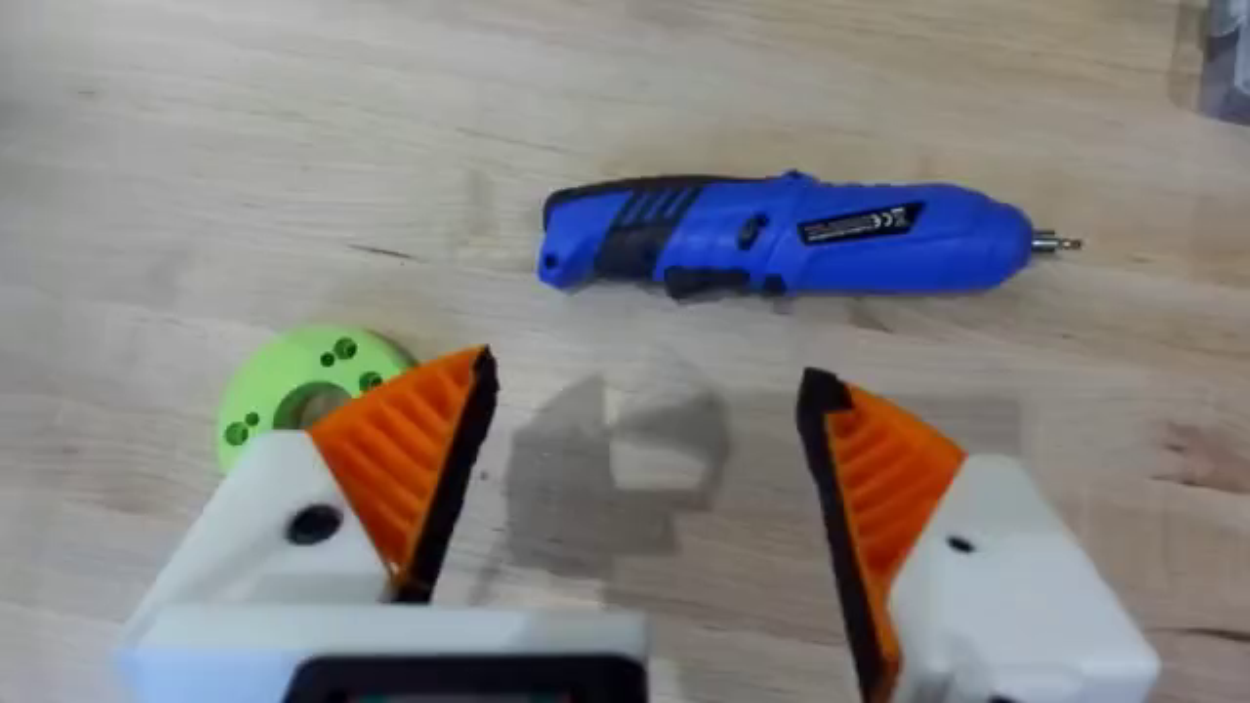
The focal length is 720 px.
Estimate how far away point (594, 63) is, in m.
0.348
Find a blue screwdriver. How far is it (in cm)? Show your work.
Position in the image: (784, 233)
Edge pixels: (541, 239), (1033, 229)
Apparent span = sqrt((1033 - 541)**2 + (239 - 229)**2) = 492 px
True span ~ 19.8 cm
Depth = focal length * true span / apparent span = 720 * 19.8 / 492 = 29.0 cm
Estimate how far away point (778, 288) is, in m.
0.296
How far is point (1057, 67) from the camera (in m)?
0.338
